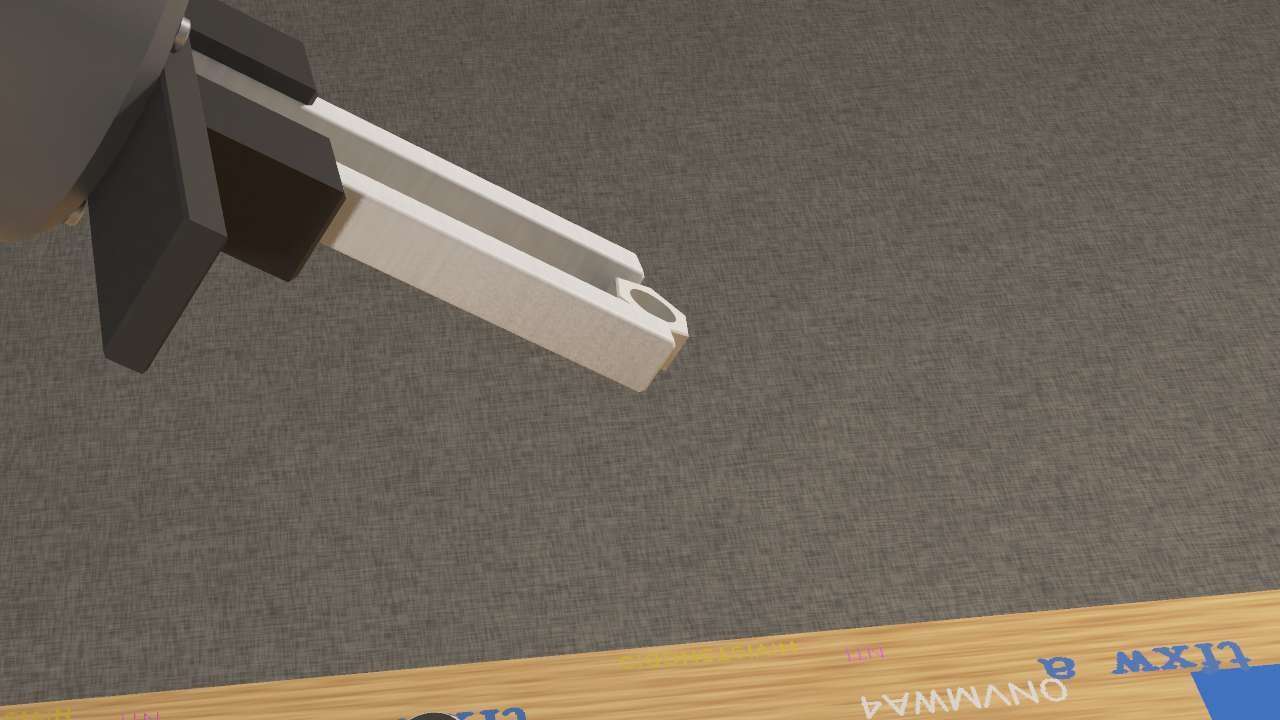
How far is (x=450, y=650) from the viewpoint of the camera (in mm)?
1944

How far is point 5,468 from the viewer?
2.128 meters

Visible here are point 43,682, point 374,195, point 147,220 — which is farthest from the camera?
point 43,682

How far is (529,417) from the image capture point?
2177 millimetres

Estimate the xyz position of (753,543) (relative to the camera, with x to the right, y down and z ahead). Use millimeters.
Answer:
(79, 128, 2041)

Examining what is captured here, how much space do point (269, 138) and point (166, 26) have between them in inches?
0.88

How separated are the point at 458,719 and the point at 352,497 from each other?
1231mm

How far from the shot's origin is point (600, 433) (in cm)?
215.8

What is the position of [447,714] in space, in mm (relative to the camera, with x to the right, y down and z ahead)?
(-58, 106, 872)

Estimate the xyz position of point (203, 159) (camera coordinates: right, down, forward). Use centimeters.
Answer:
(-5.5, -2.5, 36.7)

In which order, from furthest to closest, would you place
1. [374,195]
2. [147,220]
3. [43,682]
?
[43,682], [374,195], [147,220]

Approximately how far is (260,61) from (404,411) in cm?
177.1

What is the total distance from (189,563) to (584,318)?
5.377 feet

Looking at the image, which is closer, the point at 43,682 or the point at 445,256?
the point at 445,256

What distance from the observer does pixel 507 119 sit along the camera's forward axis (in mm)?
2572

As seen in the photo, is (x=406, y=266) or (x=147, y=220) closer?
(x=147, y=220)

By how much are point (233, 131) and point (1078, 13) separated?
7.907ft

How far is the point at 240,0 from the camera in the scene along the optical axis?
9.118 feet

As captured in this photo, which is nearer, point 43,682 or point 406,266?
point 406,266

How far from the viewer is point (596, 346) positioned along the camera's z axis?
0.428 meters

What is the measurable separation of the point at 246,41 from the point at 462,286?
0.048 metres

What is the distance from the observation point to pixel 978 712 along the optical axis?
0.883m

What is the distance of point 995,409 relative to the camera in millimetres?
2179
